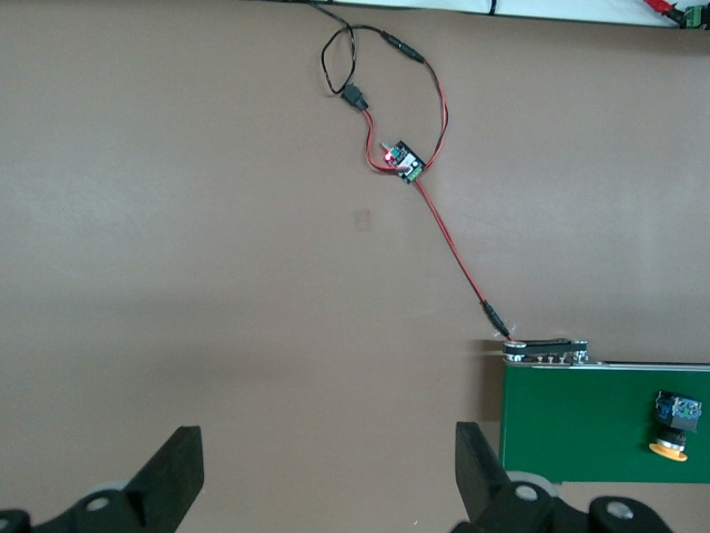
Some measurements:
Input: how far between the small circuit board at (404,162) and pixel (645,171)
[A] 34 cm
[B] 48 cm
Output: A
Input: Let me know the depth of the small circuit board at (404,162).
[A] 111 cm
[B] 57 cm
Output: B
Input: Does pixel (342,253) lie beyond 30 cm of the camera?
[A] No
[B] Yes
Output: B
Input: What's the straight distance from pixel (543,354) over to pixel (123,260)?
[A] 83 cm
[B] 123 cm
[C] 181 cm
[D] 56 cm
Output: D
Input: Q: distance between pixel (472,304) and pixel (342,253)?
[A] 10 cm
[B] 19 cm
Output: B
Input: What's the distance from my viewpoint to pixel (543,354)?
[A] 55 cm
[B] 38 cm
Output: A
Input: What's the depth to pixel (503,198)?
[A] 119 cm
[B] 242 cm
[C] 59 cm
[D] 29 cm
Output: C
